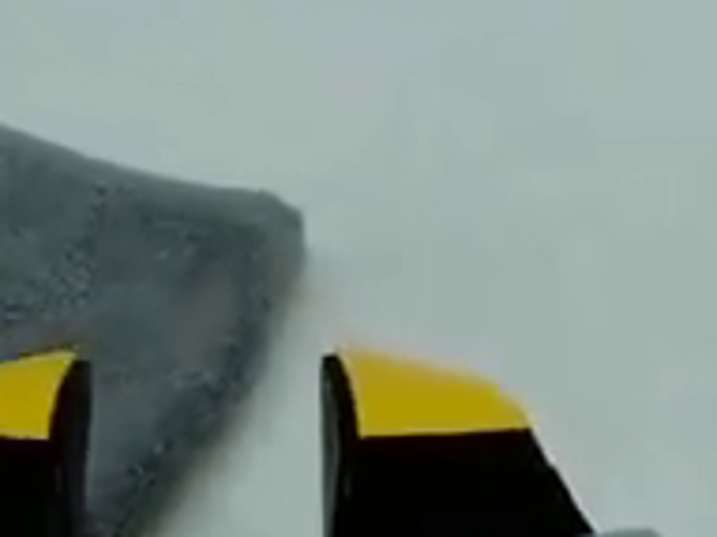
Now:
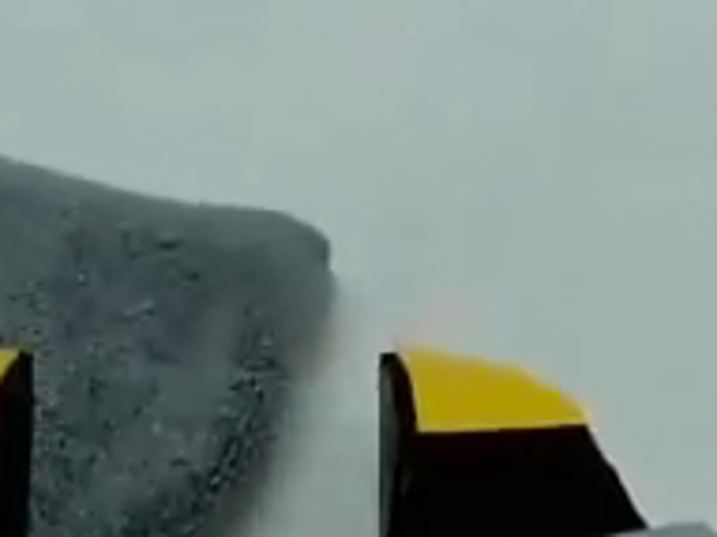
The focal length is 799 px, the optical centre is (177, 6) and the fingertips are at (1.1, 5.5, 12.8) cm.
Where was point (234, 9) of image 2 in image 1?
[223, 27]
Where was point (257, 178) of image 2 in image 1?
[246, 167]
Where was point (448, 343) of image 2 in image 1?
[395, 347]
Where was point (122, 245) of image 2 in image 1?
[140, 215]
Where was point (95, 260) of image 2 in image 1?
[118, 226]
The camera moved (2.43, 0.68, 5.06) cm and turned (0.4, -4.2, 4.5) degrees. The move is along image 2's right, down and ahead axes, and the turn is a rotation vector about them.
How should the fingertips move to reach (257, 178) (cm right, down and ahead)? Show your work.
Same point in image 1: (246, 167)
Lens distortion: small
With the camera's turn undone = (246, 167) rotated by (-0.4, 4.2, -4.5) degrees = (318, 166)
Parallax in x = 318 - 257 = 61 px
Pixels from centre = 318 - 177 = 141 px
Depth = (focal length * move right - pixels from centre * move ahead) / parallax = (799 * 2.43 - 141 * 5.06) / 61 = (1941.57 - 713.46) / 61 = 1228.11 / 61 = 20.1 cm
Right of the camera = (x - centre x) * depth / focal length = (257 - 177) * 20.1 / 799 = 2.0 cm
Down from the camera = (y - centre y) * depth / focal length = (178 - 6) * 20.1 / 799 = 4.3 cm
From the fingertips = (right, down, depth) - fingertips = (2.0, 4.3, 20.1) - (1.1, 5.5, 12.8) = (0.9, -1.2, 7.3) cm
Between the fingers? no
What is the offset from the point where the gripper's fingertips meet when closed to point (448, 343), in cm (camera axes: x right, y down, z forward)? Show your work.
Same point in image 1: (395, 347)
Lens distortion: too large to triangulate
Estimated depth ≈ 14.2 cm
Right of the camera ≈ 5.4 cm
Down from the camera ≈ 6.7 cm
From the fingertips = (right, down, depth) - fingertips = (5.4, 6.7, 14.2) - (1.1, 5.5, 12.8) = (4.3, 1.2, 1.4) cm
Between the fingers? maybe
